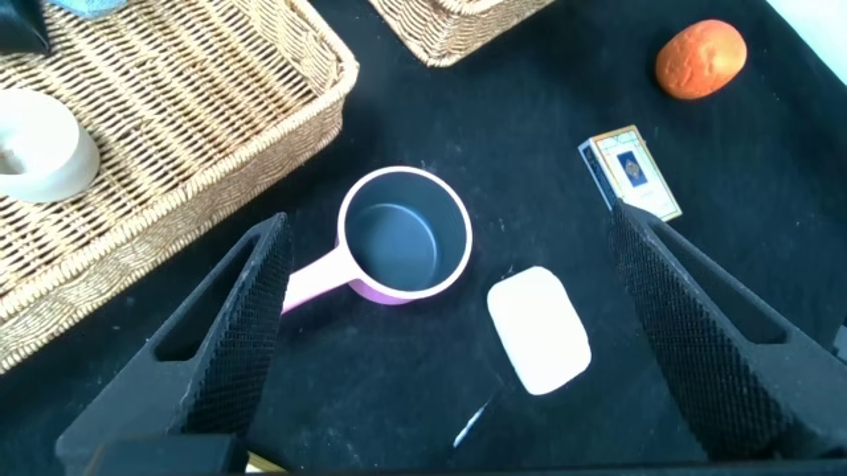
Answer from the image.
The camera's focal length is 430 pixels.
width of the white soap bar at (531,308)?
6.0 centimeters.
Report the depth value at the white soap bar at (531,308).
31.6 centimeters.
